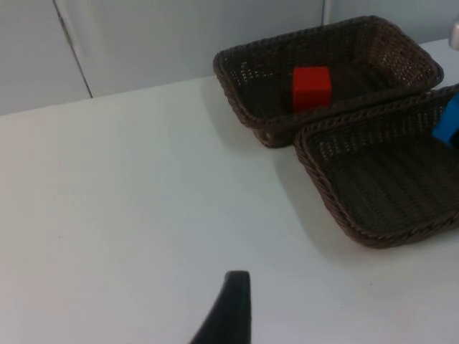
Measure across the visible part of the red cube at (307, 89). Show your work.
True size ≈ 5.1 cm
Edge pixels: (292, 89), (330, 89)
Apparent size = 330 − 292 = 38 px
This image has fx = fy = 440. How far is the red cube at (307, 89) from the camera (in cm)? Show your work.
Distance from the camera = focal length × true size ÷ apparent size = 440 × 5.1 ÷ 38 = 59.1 cm
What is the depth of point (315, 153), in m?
0.561
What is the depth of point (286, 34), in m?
0.690
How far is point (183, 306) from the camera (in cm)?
47.5
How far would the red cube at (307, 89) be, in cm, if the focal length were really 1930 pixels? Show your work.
Distance from the camera = focal length × true size ÷ apparent size = 1930 × 5.1 ÷ 38 = 259.0 cm
